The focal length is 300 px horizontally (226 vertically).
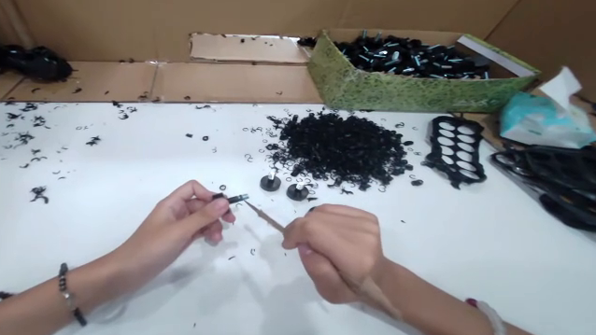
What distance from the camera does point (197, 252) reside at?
304mm

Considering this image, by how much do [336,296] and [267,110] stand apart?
1.170 feet

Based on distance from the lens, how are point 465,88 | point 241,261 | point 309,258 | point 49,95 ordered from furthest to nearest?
1. point 465,88
2. point 49,95
3. point 241,261
4. point 309,258

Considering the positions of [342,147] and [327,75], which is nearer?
[342,147]

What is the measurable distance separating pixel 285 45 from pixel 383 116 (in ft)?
1.181

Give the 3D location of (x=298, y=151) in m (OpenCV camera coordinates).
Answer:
(0.000, -0.031, 0.426)

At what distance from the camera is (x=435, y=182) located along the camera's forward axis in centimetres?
45.4

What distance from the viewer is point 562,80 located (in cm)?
47.9

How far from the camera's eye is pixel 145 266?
0.773ft

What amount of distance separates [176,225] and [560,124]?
22.31 inches

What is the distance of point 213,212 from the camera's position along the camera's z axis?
0.266m

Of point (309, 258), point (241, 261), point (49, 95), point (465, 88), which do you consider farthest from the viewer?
point (465, 88)

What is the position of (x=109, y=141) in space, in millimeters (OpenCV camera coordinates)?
(-260, -43, 366)

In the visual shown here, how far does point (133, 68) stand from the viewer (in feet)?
1.607

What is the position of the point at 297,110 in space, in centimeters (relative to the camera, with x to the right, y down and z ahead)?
(0.0, -12.9, 50.5)

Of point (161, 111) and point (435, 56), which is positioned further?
point (435, 56)

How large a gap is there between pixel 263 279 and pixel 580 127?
0.535 m

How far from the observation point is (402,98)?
0.510 meters

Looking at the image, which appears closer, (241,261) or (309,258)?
(309,258)

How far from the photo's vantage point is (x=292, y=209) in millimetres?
366

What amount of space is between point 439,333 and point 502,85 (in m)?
0.464

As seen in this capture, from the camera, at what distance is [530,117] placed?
510 mm

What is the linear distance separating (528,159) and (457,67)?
8.53 inches
